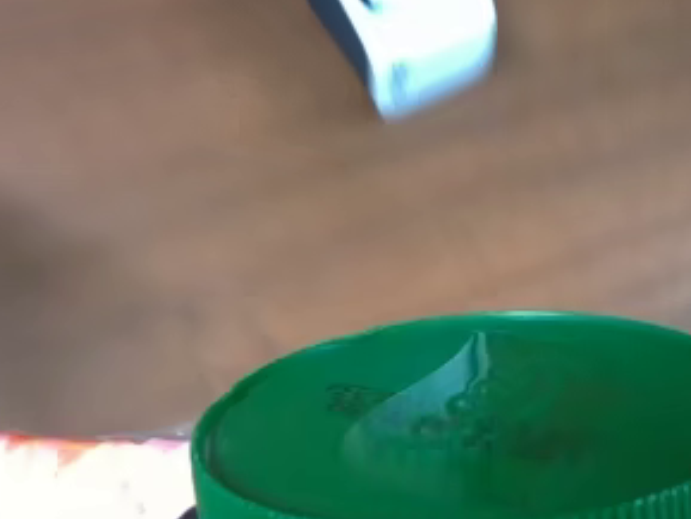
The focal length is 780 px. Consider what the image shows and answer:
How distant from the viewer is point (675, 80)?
0.51 m

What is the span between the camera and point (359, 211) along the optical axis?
1.539ft

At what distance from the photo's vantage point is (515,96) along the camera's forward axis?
50.1cm

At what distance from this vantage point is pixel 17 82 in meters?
0.50

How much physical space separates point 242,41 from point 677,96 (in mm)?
291

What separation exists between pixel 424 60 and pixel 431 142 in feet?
0.18

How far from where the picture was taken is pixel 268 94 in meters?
0.50

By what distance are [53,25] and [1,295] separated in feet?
0.57

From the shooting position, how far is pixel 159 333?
0.44 meters

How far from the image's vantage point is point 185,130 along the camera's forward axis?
19.16 inches

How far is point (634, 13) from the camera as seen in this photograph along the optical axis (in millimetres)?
531

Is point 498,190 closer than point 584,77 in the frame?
Yes

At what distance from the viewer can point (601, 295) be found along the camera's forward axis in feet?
1.48

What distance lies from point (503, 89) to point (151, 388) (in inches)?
11.01

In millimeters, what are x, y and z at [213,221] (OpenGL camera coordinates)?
(-71, 22, -465)

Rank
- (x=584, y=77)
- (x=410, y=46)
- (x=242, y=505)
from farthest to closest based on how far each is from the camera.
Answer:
(x=584, y=77) → (x=410, y=46) → (x=242, y=505)

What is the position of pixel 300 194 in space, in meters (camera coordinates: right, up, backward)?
(-0.024, 0.038, -0.472)

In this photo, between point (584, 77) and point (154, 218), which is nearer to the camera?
point (154, 218)

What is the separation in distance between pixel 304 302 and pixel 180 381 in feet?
0.25

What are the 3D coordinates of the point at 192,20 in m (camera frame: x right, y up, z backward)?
(-0.092, 0.150, -0.516)

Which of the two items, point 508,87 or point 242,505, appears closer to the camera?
point 242,505

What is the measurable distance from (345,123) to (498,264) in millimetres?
129

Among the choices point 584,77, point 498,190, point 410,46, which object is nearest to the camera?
point 410,46
